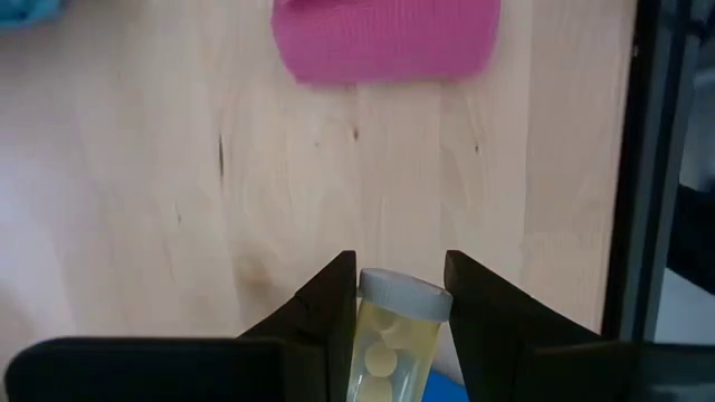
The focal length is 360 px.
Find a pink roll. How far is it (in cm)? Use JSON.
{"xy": [387, 39], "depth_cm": 17.3}
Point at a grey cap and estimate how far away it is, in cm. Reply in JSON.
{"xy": [404, 293], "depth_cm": 9.2}
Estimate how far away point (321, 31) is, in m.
0.173
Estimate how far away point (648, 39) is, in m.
0.199
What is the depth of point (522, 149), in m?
0.221
